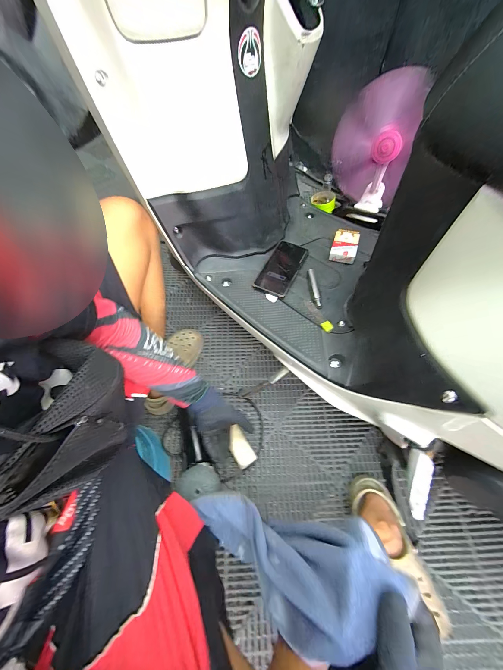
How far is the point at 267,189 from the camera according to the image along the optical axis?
0.556 m

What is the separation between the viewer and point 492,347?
0.869ft

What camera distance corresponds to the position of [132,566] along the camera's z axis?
1.007 ft

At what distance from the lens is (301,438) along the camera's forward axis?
2.383 feet

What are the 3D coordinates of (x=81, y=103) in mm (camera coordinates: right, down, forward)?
(-1001, -1365, 1474)

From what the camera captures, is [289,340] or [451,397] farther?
[289,340]

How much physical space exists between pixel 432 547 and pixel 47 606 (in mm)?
785

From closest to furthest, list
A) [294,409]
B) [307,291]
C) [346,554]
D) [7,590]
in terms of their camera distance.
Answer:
[7,590], [346,554], [307,291], [294,409]

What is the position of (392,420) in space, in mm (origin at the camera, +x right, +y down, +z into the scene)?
(213, 129, 377)

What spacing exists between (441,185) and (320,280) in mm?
311

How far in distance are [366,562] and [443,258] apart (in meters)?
0.324

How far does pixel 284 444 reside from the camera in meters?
0.720

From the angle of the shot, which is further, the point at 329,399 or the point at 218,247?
the point at 218,247

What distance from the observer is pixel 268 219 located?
1.999ft

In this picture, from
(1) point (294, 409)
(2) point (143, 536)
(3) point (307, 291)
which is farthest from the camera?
(1) point (294, 409)

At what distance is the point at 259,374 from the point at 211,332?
0.238 m

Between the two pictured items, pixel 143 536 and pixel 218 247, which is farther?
pixel 218 247

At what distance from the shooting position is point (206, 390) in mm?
525

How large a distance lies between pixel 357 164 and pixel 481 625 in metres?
1.306

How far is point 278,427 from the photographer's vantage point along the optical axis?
740mm

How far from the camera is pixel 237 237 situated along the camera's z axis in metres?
0.603

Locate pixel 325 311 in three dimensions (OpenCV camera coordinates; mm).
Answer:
(162, -52, 548)

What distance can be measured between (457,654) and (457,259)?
0.820m
